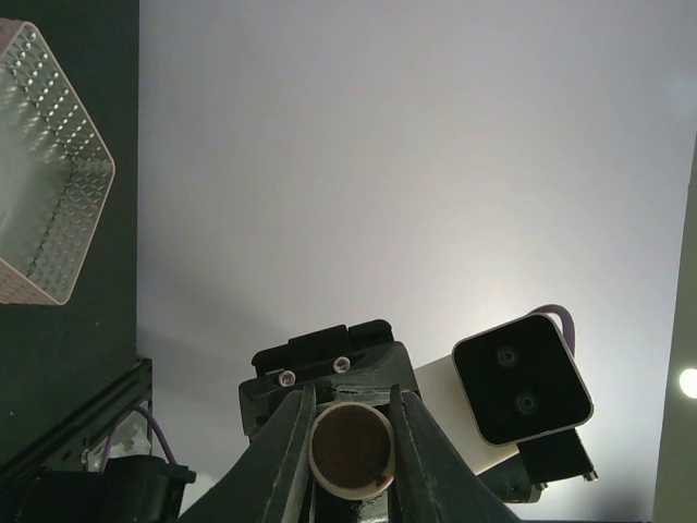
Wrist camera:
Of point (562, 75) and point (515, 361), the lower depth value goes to point (515, 361).
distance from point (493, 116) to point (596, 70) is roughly 19 cm
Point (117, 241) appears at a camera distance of 58 cm.
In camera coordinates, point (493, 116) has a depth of 70 cm.
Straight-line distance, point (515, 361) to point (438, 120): 61 cm.
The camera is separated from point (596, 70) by 70 cm.
